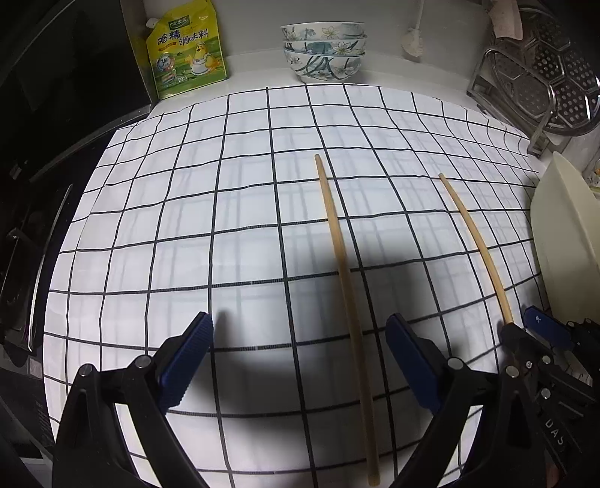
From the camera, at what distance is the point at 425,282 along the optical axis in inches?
5.29

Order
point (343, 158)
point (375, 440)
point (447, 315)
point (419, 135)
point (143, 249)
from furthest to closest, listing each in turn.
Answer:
point (419, 135)
point (343, 158)
point (143, 249)
point (447, 315)
point (375, 440)

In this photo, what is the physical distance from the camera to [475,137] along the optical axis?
228mm

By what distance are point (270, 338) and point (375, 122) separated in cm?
23.6

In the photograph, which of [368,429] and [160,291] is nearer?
[368,429]

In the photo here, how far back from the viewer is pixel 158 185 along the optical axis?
0.568ft

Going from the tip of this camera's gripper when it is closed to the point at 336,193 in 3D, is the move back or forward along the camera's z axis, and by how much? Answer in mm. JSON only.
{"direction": "forward", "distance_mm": 36}

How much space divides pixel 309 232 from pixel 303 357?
0.257ft

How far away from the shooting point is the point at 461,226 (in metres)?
0.156

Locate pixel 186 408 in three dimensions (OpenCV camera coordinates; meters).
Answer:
(-0.065, 0.090, 0.097)

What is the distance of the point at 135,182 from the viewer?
0.175m

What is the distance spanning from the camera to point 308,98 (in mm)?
223

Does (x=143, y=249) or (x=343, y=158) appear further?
(x=343, y=158)

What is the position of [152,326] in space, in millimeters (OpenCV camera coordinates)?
(-94, 47, 119)

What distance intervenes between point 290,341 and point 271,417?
0.045 meters

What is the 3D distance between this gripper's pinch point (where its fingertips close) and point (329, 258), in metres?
0.038

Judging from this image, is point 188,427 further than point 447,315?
No

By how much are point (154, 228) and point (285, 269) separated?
109mm

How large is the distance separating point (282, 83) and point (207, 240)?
0.277 m

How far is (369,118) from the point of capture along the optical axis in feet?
0.719

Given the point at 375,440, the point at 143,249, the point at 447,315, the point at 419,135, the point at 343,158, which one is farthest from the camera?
the point at 419,135

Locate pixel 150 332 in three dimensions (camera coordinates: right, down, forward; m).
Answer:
(-0.094, 0.051, 0.117)

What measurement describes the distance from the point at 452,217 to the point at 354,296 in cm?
11.5

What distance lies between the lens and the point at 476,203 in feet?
0.556

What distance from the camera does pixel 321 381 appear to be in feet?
0.357

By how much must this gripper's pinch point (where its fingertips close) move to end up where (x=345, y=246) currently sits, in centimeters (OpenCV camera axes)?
(3.0, -3.8, 1.5)

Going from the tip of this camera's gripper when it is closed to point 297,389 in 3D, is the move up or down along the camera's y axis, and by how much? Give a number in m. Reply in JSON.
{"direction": "down", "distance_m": 0.039}
